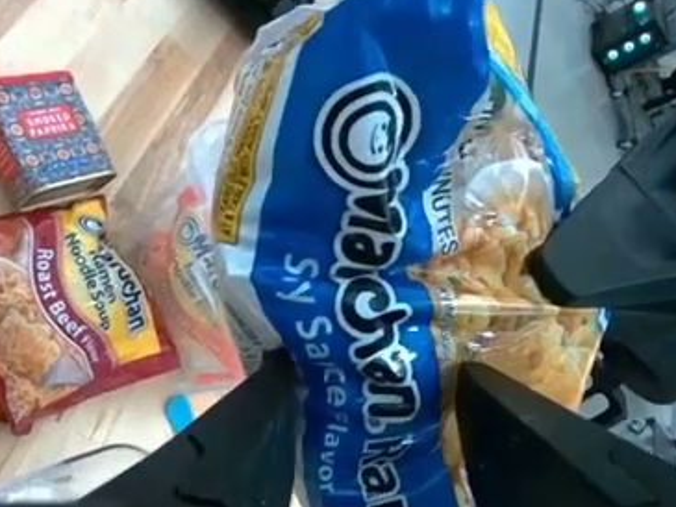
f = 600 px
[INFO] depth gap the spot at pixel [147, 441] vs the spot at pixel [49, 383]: 7 cm
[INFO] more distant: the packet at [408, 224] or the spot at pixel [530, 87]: the spot at pixel [530, 87]
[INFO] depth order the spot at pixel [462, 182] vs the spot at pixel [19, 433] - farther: the spot at pixel [19, 433]
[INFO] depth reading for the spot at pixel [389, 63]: 9 cm
